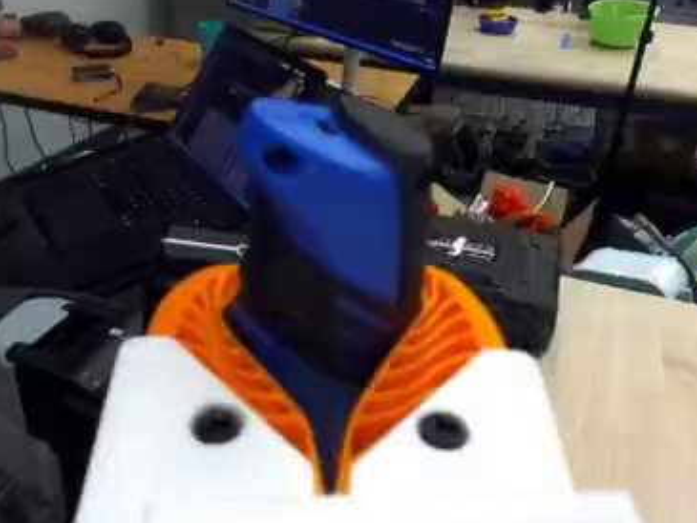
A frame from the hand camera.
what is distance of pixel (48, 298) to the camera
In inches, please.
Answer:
16.6in
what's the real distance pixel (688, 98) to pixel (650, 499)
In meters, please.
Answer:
1.698m
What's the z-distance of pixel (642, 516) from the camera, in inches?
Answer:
22.6in
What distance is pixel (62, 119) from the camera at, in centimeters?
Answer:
301.7cm
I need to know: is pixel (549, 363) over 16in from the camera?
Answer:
yes
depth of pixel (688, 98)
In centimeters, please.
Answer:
199.3cm
